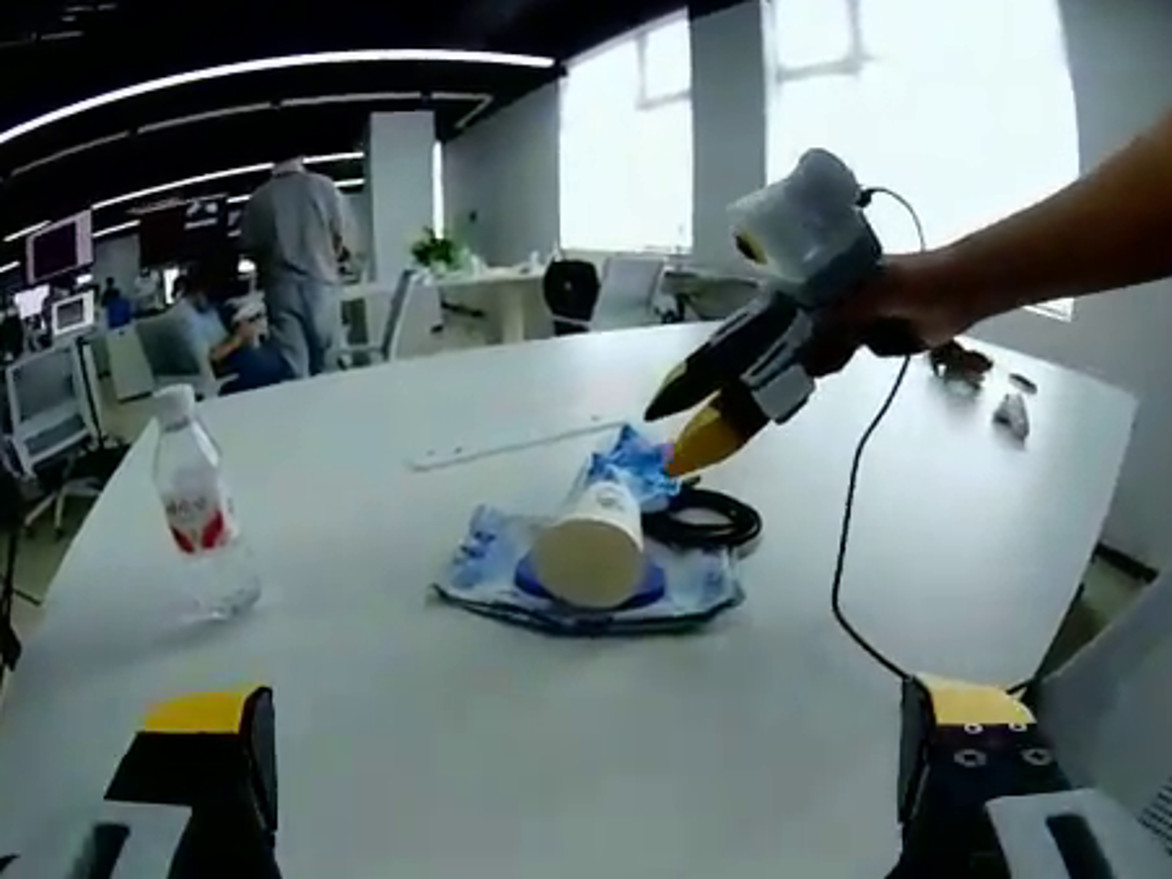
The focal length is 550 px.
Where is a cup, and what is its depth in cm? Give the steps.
Pixel: (595, 540)
Opposite edges: (532, 543), (641, 543)
Apparent span = 641 - 532 = 109 px
True span: about 7.0 cm
Depth = focal length * true span / apparent span = 550 * 7.0 / 109 = 35.3 cm
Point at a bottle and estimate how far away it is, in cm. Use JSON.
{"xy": [208, 512], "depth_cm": 31.9}
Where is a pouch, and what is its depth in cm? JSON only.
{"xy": [522, 579], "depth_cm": 39.3}
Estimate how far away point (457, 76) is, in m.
4.424
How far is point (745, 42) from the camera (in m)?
2.424
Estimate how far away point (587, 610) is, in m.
0.359
